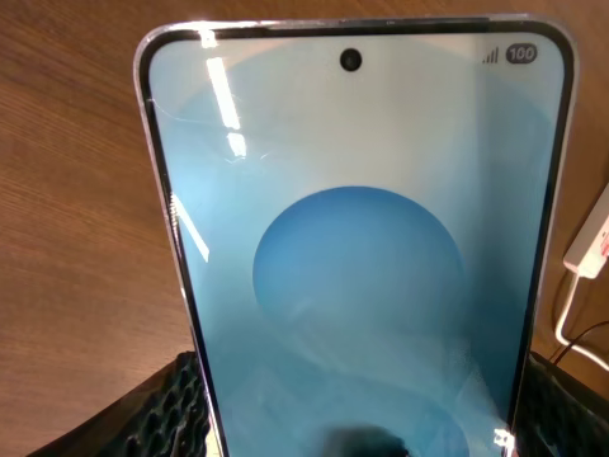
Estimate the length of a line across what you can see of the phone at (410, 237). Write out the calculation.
Real size ≈ 7.2 cm
Opposite edges: (171, 242), (547, 235)
Size in pixels = √((547 - 171)² + (242 - 235)²) = 376 px
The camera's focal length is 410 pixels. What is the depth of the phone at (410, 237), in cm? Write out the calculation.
Distance = focal length × real size / size in pixels = 410 × 7.2 / 376 = 7.9 cm
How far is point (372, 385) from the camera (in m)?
0.090
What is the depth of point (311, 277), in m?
0.083
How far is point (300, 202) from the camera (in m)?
0.078
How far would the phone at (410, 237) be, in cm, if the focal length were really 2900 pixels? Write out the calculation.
Distance = focal length × real size / size in pixels = 2900 × 7.2 / 376 = 55.5 cm
